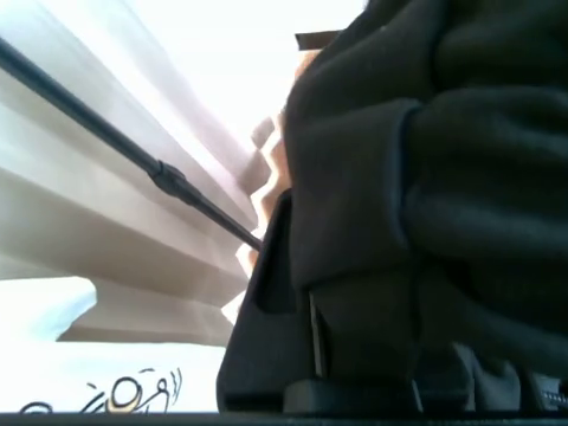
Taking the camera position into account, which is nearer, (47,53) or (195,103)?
(47,53)

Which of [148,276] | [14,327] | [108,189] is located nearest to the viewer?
[14,327]

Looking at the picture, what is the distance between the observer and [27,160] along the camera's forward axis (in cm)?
56.4

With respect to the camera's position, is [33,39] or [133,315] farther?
[133,315]

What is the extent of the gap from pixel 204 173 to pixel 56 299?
57.0cm

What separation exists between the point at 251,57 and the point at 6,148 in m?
0.85

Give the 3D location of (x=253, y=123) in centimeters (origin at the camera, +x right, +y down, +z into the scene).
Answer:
(-10.0, -29.7, 130.0)

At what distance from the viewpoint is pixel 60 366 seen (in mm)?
460

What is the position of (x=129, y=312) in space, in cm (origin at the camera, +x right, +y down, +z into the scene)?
(-33.4, 21.7, 85.0)

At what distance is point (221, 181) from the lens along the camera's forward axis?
45.24 inches

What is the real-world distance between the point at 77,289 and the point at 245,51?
0.90m

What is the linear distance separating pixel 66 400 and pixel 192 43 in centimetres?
79.8

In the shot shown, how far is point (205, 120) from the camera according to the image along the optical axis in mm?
1036

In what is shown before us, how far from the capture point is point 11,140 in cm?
55.0

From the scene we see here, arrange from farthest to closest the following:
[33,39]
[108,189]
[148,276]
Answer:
[148,276] > [108,189] > [33,39]

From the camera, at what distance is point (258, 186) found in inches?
55.09

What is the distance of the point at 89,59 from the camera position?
0.67m

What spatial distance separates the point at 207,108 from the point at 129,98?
0.958ft

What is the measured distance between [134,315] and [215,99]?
587mm

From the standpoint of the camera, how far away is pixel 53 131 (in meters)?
0.65

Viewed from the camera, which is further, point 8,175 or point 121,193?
point 121,193

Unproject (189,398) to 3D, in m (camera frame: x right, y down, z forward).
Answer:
(-0.150, 0.296, 0.624)

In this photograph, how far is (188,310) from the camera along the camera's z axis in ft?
3.59
